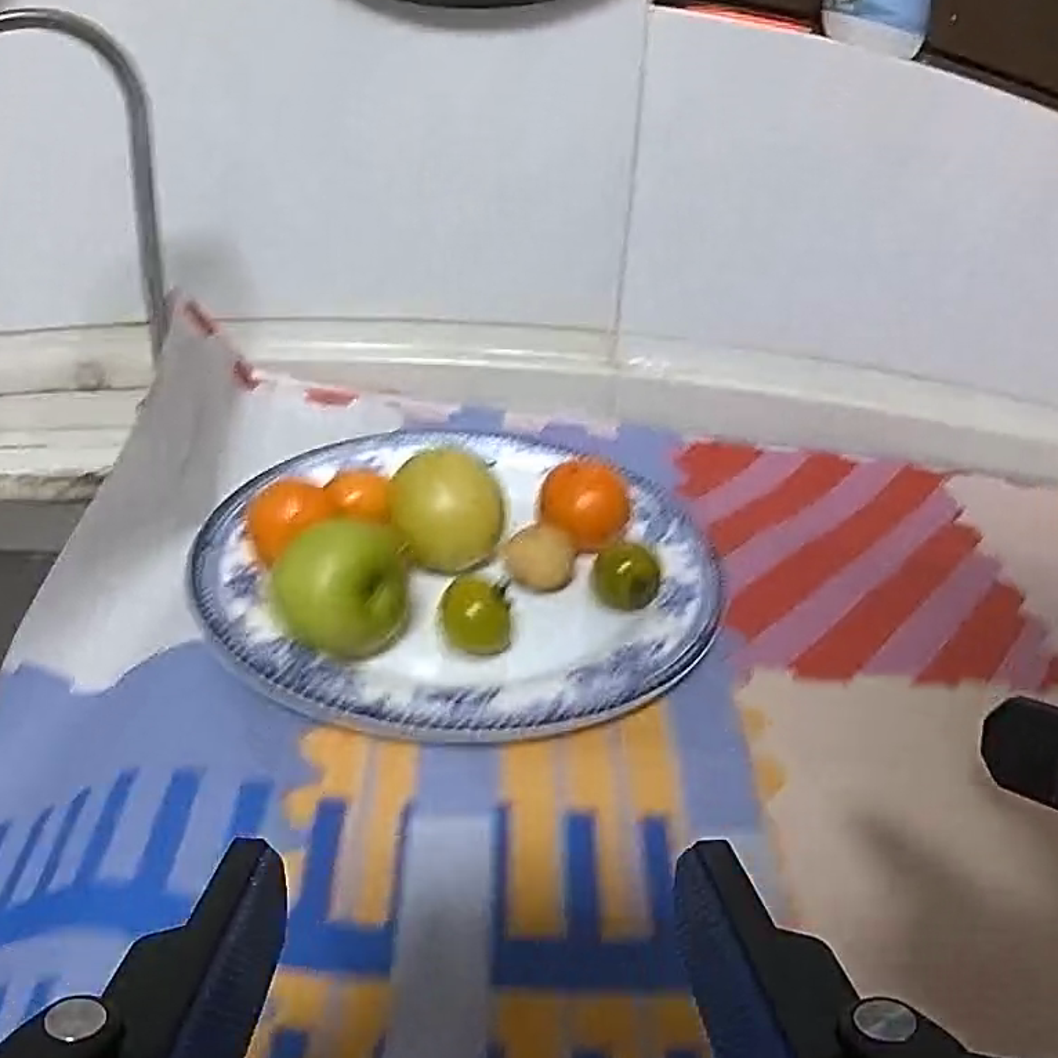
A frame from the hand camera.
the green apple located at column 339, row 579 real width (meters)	0.048
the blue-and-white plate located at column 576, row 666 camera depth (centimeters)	30.6
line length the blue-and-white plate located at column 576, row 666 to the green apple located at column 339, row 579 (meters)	0.090
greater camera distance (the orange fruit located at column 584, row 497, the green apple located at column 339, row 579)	orange fruit
